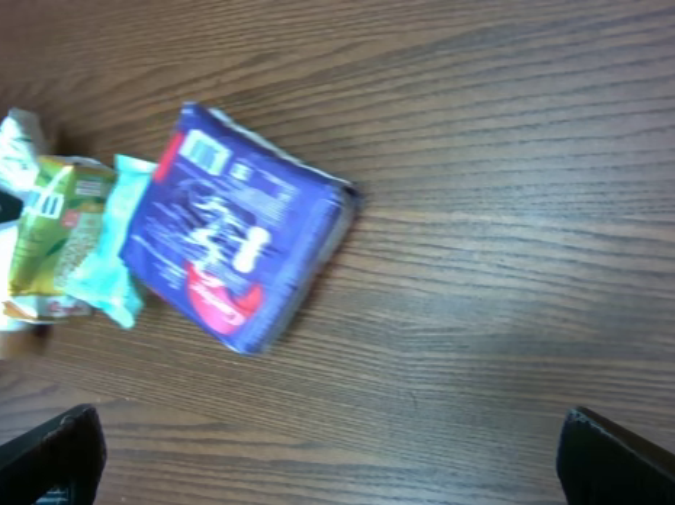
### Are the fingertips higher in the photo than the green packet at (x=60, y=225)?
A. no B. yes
A

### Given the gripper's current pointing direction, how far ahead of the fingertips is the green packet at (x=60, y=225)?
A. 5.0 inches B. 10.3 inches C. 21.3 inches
B

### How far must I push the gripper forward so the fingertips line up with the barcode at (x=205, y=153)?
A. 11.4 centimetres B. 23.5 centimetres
B

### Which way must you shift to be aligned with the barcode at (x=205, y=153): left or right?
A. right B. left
B

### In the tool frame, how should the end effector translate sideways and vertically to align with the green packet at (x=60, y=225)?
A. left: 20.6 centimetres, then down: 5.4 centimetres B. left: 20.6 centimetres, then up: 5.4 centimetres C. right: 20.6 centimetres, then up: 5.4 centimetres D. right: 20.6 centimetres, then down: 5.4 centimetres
A

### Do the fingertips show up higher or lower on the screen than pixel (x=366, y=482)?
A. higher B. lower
A

